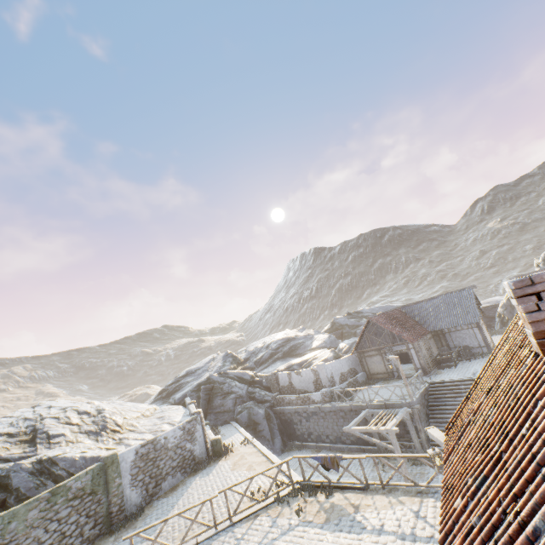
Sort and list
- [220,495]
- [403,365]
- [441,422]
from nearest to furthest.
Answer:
[220,495] < [441,422] < [403,365]

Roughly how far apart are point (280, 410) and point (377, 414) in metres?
9.97

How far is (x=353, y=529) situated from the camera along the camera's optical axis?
8898 mm

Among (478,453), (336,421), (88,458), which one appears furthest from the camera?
(336,421)

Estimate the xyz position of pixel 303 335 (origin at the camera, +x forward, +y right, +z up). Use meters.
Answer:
(43.22, 4.93, -9.93)

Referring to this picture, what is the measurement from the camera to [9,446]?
685 inches

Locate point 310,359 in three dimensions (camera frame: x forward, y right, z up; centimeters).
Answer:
(3328, 463, -1066)

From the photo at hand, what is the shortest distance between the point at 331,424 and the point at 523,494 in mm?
22434

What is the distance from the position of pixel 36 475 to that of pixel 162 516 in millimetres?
7042

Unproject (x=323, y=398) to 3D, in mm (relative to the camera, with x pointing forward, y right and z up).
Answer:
(23469, 4364, -10818)

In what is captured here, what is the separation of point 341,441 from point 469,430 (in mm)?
19495

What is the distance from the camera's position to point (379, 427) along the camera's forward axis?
1648 centimetres

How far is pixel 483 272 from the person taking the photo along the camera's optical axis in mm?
72625

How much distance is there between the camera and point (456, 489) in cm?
452

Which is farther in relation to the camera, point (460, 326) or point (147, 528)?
point (460, 326)

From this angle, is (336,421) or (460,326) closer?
(336,421)

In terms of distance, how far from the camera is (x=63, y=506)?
39.8ft

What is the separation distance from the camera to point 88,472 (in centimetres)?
1321

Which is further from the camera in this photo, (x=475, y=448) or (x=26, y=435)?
(x=26, y=435)

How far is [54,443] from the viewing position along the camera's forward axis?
18000 millimetres

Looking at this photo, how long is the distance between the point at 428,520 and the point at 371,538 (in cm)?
184

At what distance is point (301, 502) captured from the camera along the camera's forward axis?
1105 cm

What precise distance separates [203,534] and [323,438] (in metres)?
14.7
